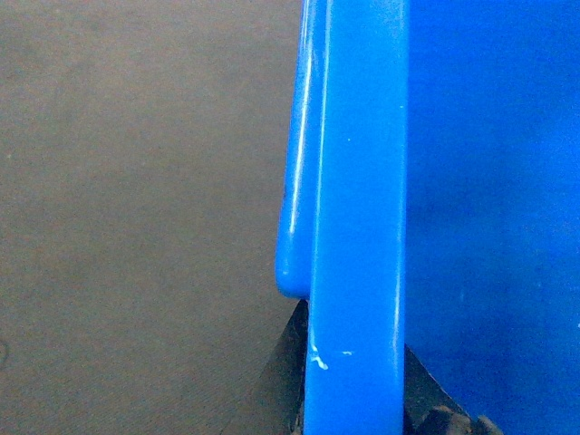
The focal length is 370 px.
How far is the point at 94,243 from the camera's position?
0.37 m

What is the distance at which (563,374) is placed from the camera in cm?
19.6

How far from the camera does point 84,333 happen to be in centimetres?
31.7

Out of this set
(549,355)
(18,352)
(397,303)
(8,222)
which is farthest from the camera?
(8,222)

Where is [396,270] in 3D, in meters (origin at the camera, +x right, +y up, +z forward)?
(0.017, -0.008, 0.064)

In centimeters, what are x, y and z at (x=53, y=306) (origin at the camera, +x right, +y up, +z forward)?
(-22.1, -7.3, 32.9)

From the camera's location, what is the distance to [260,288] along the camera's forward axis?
364 mm

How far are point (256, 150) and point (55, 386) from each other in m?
0.33

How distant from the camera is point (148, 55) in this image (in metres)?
0.58

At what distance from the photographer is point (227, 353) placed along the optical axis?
0.33 m

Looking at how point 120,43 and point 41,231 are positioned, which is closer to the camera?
point 41,231

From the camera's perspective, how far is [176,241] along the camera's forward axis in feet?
1.25

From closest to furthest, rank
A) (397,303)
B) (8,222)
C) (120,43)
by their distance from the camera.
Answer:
1. (397,303)
2. (8,222)
3. (120,43)

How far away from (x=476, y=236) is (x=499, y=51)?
11.0cm

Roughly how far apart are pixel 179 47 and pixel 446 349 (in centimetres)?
60.1

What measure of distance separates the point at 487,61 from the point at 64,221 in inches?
16.24

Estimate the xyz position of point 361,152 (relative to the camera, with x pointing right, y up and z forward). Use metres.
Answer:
(0.011, 0.013, 0.066)

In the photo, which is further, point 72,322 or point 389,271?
point 72,322

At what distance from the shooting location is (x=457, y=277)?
22.3cm

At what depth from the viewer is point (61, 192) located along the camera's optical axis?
0.42 m

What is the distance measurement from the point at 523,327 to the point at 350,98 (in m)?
0.21

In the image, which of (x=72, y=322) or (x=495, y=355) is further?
(x=72, y=322)

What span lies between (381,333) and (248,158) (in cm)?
43.0
